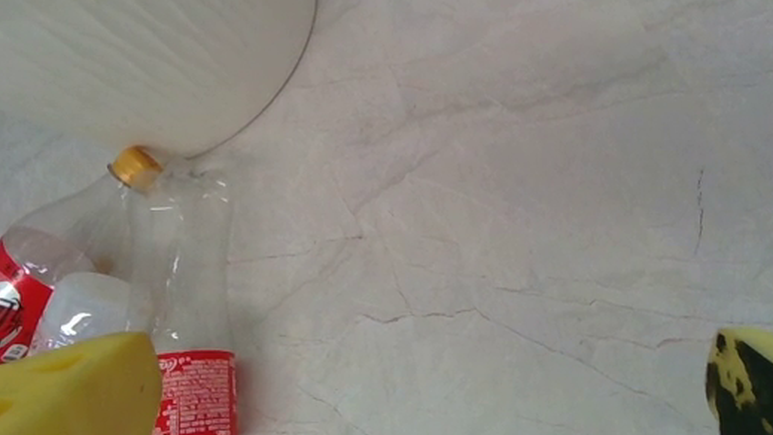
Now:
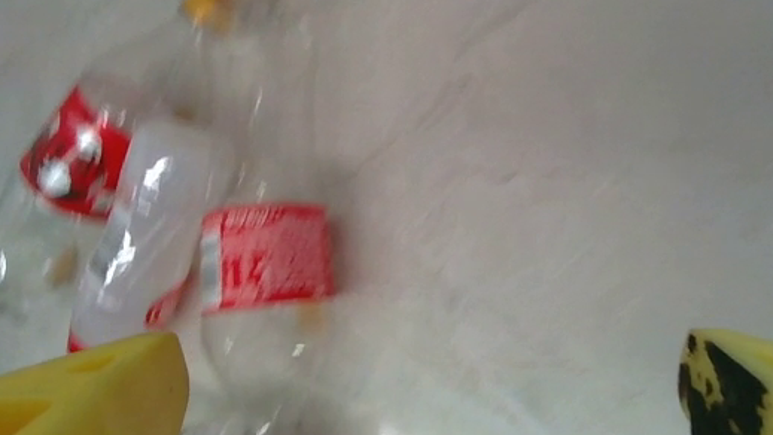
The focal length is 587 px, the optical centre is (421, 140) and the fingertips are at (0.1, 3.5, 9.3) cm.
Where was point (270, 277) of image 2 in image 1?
[177, 422]
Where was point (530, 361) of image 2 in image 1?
out of view
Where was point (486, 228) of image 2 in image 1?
[376, 366]
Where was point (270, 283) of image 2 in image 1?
[176, 427]
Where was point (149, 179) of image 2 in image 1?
[66, 327]
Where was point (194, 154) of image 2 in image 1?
[112, 302]
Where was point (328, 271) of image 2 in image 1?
[233, 413]
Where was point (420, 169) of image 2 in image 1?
[320, 313]
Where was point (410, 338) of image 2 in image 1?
out of view
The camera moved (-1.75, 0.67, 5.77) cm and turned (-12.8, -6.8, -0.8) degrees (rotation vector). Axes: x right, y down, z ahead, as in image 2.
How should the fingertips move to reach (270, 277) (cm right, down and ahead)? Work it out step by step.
Same point in image 1: (177, 422)
Lens distortion: small, but there's too little parallax to triangulate reliably
Depth by eye ≈ 26.4 cm
Right of the camera = (x − centre x) × depth ÷ focal length = (270 − 421) × 26.4 ÷ 587 = -6.8 cm
Down from the camera = (y − centre y) × depth ÷ focal length = (277 − 140) × 26.4 ÷ 587 = 6.2 cm
From the fingertips = (right, down, depth) − fingertips = (-6.8, 6.2, 26.4) − (0.1, 3.5, 9.3) = (-6.9, 2.7, 17.1) cm
Between the fingers? no
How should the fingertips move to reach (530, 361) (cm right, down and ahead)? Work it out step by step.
Same point in image 1: out of view, so can't triangulate
Depth by eye ≈ 25.3 cm
Right of the camera = (x − centre x) × depth ÷ focal length = (530 − 421) × 25.3 ÷ 587 = 4.7 cm
Down from the camera = (y − centre y) × depth ÷ focal length = (361 − 140) × 25.3 ÷ 587 = 9.5 cm
From the fingertips = (right, down, depth) − fingertips = (4.7, 9.5, 25.3) − (0.1, 3.5, 9.3) = (4.6, 6.0, 16.0) cm
Between the fingers? no
